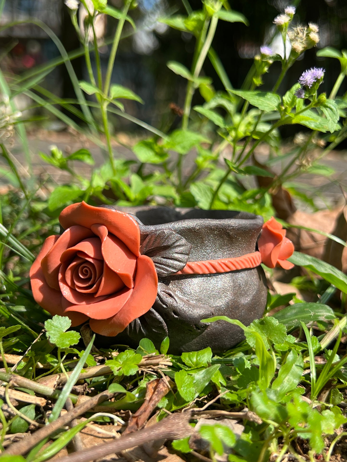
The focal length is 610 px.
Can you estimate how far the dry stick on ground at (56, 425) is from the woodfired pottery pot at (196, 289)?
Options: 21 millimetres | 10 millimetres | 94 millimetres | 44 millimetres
94 millimetres
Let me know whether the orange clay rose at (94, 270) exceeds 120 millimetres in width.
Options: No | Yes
No
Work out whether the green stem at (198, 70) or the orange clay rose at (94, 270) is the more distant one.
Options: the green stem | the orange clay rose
the green stem
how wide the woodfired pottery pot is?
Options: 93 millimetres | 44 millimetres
93 millimetres
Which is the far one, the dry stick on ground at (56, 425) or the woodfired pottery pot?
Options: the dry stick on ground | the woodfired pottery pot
the woodfired pottery pot
